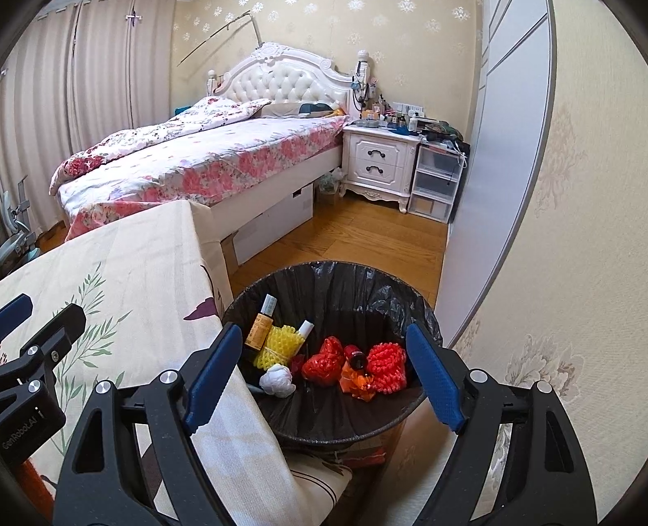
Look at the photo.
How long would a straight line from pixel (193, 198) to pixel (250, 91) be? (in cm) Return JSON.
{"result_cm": 201}

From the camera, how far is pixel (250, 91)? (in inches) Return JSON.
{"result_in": 80}

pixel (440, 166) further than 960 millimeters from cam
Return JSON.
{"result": true}

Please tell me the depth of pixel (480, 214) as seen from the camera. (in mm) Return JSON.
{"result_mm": 652}

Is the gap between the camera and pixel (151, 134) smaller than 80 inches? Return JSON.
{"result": true}

